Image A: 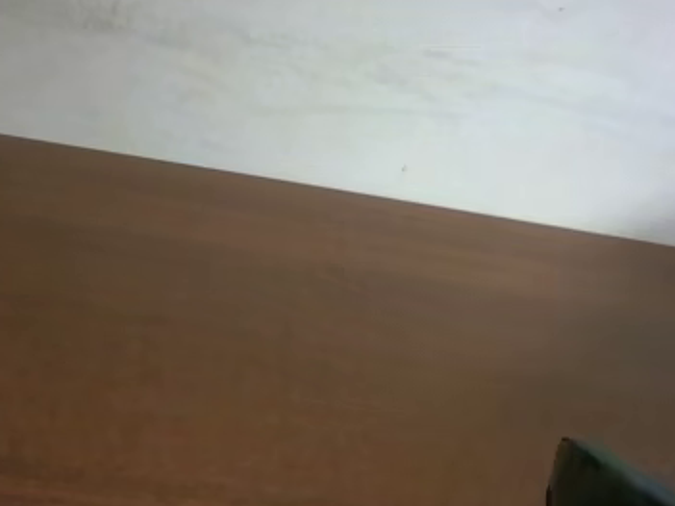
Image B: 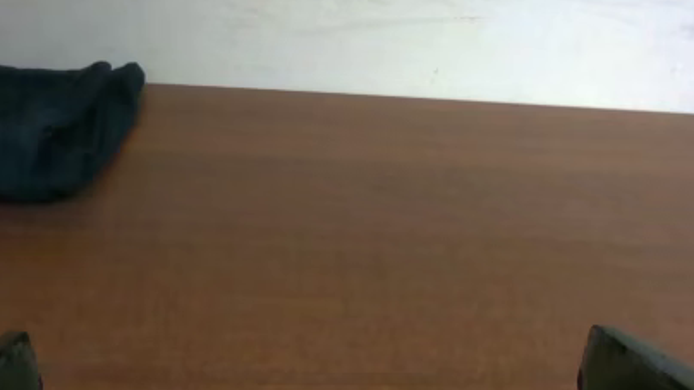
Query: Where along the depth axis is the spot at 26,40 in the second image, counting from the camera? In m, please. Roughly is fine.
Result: 0.58
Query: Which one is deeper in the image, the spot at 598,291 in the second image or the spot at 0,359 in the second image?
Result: spot at 598,291 in the second image
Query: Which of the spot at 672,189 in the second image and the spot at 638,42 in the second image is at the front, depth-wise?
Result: spot at 672,189 in the second image
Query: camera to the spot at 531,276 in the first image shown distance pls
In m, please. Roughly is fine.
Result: 0.57
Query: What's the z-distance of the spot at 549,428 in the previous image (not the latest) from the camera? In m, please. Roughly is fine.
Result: 0.40
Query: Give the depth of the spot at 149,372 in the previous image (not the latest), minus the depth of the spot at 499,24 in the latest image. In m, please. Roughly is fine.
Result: -0.25
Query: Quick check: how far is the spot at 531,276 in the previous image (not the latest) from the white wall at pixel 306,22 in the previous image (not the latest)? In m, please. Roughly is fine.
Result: 0.30
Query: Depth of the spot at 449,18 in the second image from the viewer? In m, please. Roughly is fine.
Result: 0.59
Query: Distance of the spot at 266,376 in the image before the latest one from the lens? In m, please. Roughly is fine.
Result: 0.38
